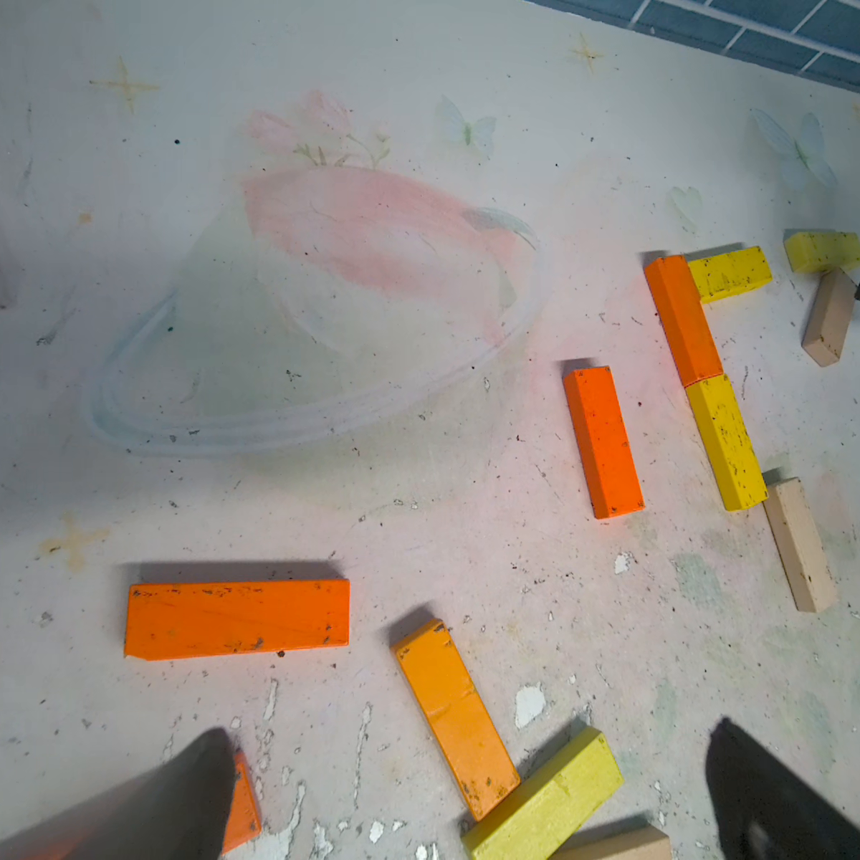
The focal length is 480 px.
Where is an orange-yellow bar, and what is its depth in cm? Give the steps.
Location: (456, 715)
Opposite edges: (415, 632), (499, 801)
Apparent span = sqrt((499 - 415)**2 + (801 - 632)**2) = 189 px
Real span ~ 8.9 cm
Distance from the camera = focal length * real span / apparent span = 480 * 8.9 / 189 = 22.6 cm
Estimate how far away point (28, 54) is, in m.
0.231
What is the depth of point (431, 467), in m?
0.268
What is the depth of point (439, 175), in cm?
30.6
